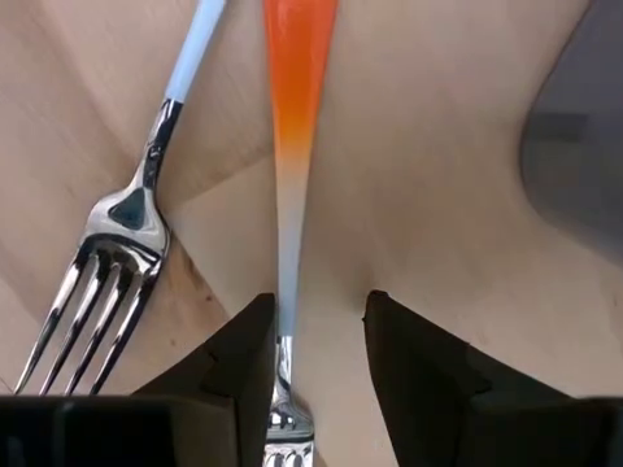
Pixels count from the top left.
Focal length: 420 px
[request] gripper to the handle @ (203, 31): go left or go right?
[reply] left
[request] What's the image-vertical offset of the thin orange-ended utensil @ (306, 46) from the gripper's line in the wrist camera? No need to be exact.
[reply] up 62 mm
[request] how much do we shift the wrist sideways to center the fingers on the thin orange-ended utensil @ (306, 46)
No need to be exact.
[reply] left 6 mm
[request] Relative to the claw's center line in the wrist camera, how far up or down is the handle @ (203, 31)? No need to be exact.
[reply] up 65 mm
